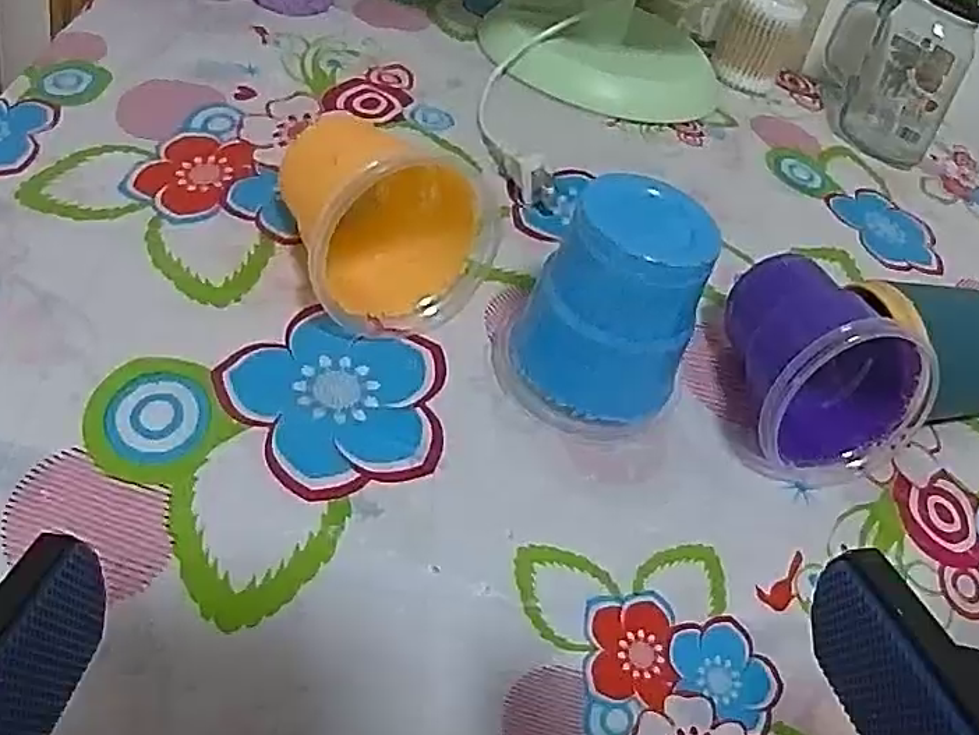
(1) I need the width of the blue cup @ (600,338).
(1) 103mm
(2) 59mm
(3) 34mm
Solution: (2) 59mm
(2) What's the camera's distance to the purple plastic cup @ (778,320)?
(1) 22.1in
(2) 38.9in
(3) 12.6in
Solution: (3) 12.6in
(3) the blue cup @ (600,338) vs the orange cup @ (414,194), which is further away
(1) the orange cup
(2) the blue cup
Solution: (1) the orange cup
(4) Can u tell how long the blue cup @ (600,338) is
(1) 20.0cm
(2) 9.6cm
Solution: (2) 9.6cm
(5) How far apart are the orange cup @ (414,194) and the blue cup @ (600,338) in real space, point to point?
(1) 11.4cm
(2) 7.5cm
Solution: (1) 11.4cm
